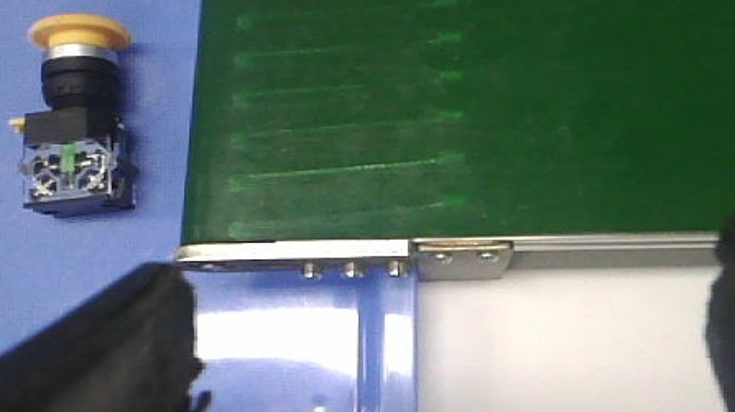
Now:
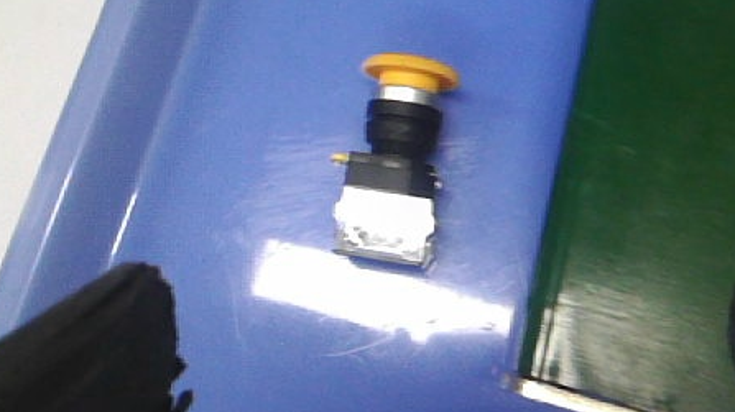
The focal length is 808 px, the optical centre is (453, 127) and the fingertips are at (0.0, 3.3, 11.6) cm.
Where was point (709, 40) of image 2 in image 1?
out of view
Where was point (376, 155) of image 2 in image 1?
[52, 112]
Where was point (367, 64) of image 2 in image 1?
[31, 33]
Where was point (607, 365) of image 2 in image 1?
[263, 216]
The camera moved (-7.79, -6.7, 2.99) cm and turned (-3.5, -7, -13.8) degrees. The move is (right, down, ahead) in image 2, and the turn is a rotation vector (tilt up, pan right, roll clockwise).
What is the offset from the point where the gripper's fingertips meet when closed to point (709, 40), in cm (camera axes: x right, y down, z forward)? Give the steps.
Same point in image 1: out of view, so can't triangulate
Estimated depth ≈ 25.8 cm
Right of the camera = (x - centre x) × depth / focal length = (709 - 453) × 25.8 / 808 = 8.2 cm
Down from the camera = (y - centre y) × depth / focal length = (40 - 127) × 25.8 / 808 = -2.8 cm
Offset = (right, down, depth) - fingertips = (8.2, -2.8, 25.8) - (0.0, 3.3, 11.6) = (8.2, -6.1, 14.2) cm
Is that point where the fingertips would close? no
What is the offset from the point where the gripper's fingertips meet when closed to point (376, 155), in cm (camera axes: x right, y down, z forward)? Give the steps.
Same point in image 1: (52, 112)
Lens distortion: small
Corrected for the turn = (52, 112) rotated by (3.5, 7, 13.8) degrees = (186, -15)
Shift in x = 186 - 376 = -190 px
Pixels from centre = 186 - 453 = -267 px
Depth = (focal length × move right - pixels from centre × move ahead) / shift = (808 × (-7.79) - (-267) × 2.99) / (-190) = (-6294.32 - (-798.33)) / (-190) = -5495.99 / (-190) = 28.9 cm
Right of the camera = (x - centre x) × depth / focal length = (376 - 453) × 28.9 / 808 = -2.8 cm
Down from the camera = (y - centre y) × depth / focal length = (155 - 127) × 28.9 / 808 = 1.0 cm
Offset = (right, down, depth) - fingertips = (-2.8, 1.0, 28.9) - (0.0, 3.3, 11.6) = (-2.8, -2.3, 17.3) cm
Is that point where the fingertips would close? no
